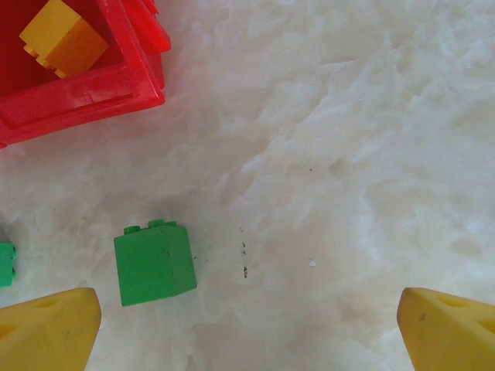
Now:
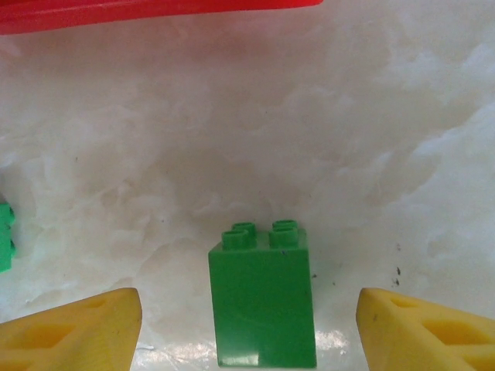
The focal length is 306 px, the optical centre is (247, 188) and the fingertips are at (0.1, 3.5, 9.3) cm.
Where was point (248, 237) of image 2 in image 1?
[139, 228]
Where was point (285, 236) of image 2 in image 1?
[156, 223]
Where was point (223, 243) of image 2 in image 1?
[125, 233]
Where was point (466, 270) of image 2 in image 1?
[282, 236]
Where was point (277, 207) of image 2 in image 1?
[169, 217]
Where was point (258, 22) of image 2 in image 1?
[151, 115]
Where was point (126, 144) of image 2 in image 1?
[83, 195]
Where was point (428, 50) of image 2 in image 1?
[239, 115]
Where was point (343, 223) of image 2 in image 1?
[207, 220]
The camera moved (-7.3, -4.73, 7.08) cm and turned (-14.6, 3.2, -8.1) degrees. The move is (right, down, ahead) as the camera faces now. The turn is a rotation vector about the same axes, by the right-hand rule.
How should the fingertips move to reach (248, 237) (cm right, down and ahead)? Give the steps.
Same point in image 1: (139, 228)
Lens distortion: small
With the camera's turn undone = (139, 228) rotated by (14.6, -3.2, 8.1) degrees = (120, 132)
Disparity in x = 120 − 248 = -128 px
Pixels from centre = 120 − 247 = -127 px
Depth = (focal length × move right − pixels from centre × move ahead) ÷ disparity = (306 × (-7.3) − (-127) × 7.08) ÷ (-128) = (-2233.8 − (-899.16)) ÷ (-128) = -1334.64 ÷ (-128) = 10.4 cm
Right of the camera = (x − centre x) × depth ÷ focal length = (248 − 247) × 10.4 ÷ 306 = 0.0 cm
Down from the camera = (y − centre y) × depth ÷ focal length = (237 − 188) × 10.4 ÷ 306 = 1.7 cm
From the fingertips = (right, down, depth) − fingertips = (0.0, 1.7, 10.4) − (0.1, 3.5, 9.3) = (-0.1, -1.8, 1.1) cm
Between the fingers? no
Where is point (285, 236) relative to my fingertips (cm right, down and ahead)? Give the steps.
Same point in image 1: (156, 223)
Lens distortion: small
With the camera's turn undone = (156, 223) rotated by (14.6, -3.2, 8.1) degrees = (138, 130)
Disparity in x = 138 − 285 = -147 px
Pixels from centre = 138 − 247 = -109 px
Depth = (focal length × move right − pixels from centre × move ahead) ÷ disparity = (306 × (-7.3) − (-109) × 7.08) ÷ (-147) = (-2233.8 − (-771.72)) ÷ (-147) = -1462.08 ÷ (-147) = 9.9 cm
Right of the camera = (x − centre x) × depth ÷ focal length = (285 − 247) × 9.9 ÷ 306 = 1.2 cm
Down from the camera = (y − centre y) × depth ÷ focal length = (236 − 188) × 9.9 ÷ 306 = 1.6 cm
From the fingertips = (right, down, depth) − fingertips = (1.2, 1.6, 9.9) − (0.1, 3.5, 9.3) = (1.1, -1.9, 0.6) cm
Between the fingers? maybe
